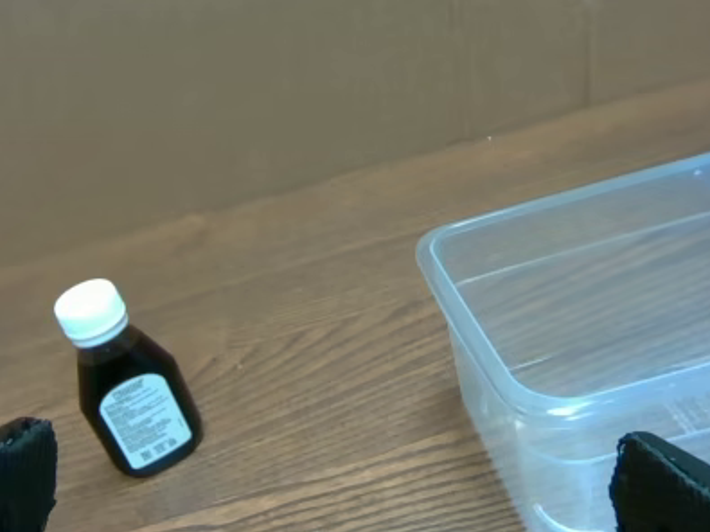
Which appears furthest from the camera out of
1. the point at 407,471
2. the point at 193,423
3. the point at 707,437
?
the point at 193,423

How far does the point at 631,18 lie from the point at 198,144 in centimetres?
46.3

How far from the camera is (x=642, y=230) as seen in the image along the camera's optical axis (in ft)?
1.034

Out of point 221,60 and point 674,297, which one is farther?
point 221,60

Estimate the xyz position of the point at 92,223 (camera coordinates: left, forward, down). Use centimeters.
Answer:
(27.0, 58.7, -4.3)

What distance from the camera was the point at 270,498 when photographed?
29.4 centimetres

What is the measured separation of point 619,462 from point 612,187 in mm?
225

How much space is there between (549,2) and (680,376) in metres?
0.487

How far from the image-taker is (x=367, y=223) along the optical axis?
20.08 inches

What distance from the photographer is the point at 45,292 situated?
527mm

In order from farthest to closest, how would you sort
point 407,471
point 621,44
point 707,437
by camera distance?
point 621,44
point 407,471
point 707,437

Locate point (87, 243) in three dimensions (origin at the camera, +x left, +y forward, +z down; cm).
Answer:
(28.0, 59.6, -2.3)

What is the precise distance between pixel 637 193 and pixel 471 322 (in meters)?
0.133

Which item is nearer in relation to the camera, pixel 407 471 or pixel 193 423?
pixel 407 471

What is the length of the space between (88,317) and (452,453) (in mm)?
189

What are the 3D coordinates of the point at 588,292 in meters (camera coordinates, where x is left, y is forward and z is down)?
(-0.149, 0.378, 0.016)

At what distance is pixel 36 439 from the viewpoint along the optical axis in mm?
89

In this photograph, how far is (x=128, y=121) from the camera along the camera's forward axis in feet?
1.785

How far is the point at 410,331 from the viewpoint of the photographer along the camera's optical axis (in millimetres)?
381

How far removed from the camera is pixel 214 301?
0.455 m

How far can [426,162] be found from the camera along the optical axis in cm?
59.6

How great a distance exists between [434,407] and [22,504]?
0.848ft

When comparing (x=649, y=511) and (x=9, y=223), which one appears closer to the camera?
(x=649, y=511)
